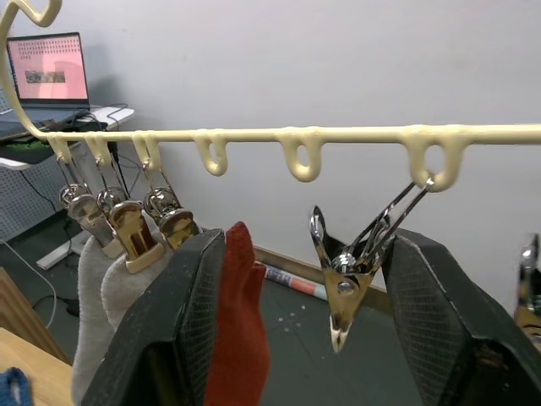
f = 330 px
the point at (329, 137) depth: 9 cm
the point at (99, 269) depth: 15 cm
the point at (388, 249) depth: 9 cm
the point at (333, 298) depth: 10 cm
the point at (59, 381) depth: 30 cm
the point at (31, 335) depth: 48 cm
